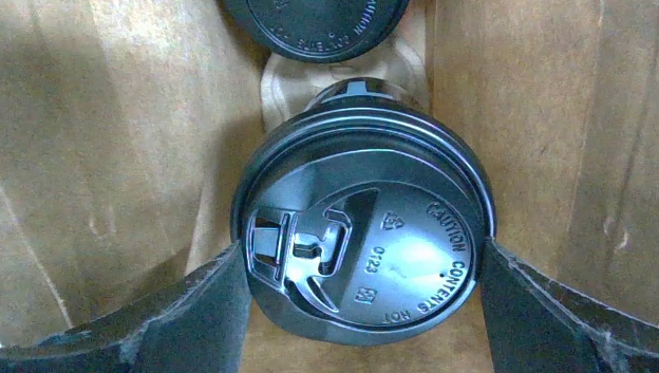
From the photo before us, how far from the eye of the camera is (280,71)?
25.7cm

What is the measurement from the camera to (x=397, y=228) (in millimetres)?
138

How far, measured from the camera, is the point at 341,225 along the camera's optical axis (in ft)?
0.46

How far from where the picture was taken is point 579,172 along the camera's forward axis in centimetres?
12.5

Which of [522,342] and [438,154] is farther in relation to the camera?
[438,154]

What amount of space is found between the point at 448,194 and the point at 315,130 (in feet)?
0.14

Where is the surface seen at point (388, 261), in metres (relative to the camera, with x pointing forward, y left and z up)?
(0.144, -0.019, -0.024)

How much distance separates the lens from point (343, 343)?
0.16 meters

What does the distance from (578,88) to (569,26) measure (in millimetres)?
17

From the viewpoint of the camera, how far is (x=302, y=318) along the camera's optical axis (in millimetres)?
153

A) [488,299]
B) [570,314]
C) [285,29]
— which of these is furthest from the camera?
[285,29]

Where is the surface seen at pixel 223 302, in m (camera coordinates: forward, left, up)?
(0.099, 0.022, -0.025)

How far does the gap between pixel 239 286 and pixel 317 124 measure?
0.170ft

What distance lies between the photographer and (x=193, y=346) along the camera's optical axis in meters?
0.08

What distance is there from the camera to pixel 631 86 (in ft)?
0.34

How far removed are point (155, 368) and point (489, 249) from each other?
0.10 meters

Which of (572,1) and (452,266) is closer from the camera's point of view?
(572,1)

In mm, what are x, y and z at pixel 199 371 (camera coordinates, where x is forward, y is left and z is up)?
(85, 24, -34)

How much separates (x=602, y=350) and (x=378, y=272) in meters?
0.09

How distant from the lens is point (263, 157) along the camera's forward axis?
0.14m

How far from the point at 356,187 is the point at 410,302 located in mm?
47

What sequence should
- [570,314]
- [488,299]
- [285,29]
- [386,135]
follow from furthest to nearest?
[285,29] → [386,135] → [488,299] → [570,314]
